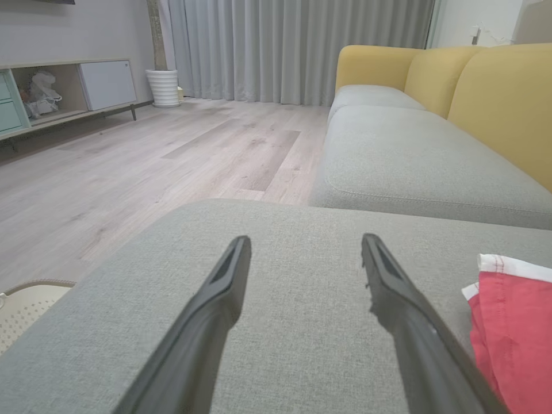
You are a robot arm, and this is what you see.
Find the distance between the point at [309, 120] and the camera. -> About 281.6 centimetres from the camera.
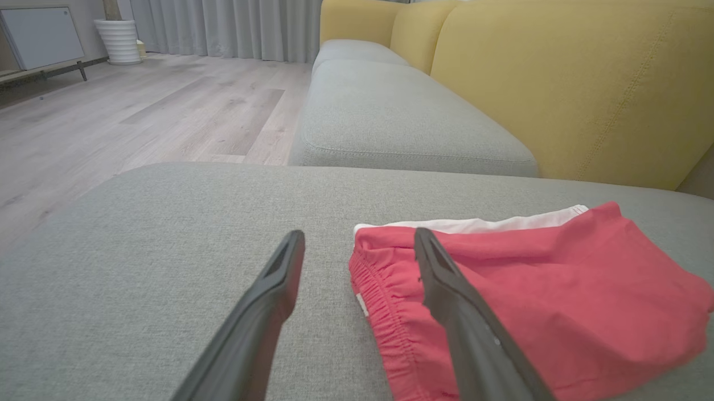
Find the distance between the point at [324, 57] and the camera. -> About 165.7 centimetres from the camera.
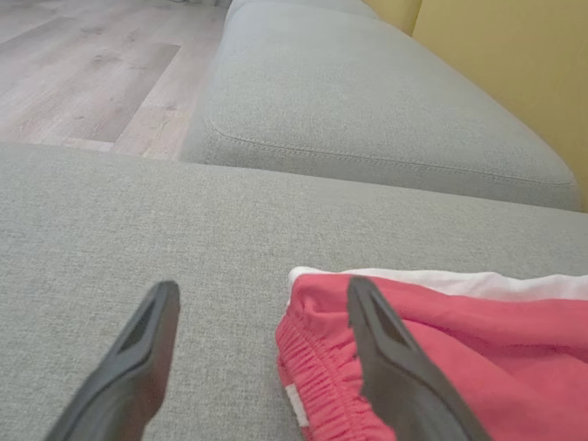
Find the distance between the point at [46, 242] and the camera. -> About 24.7 centimetres from the camera.
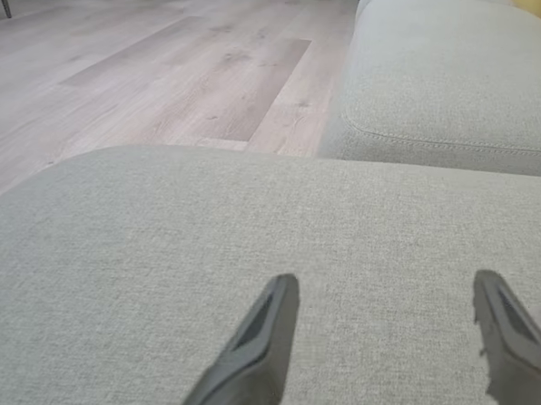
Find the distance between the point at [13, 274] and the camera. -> About 29.1 centimetres from the camera.
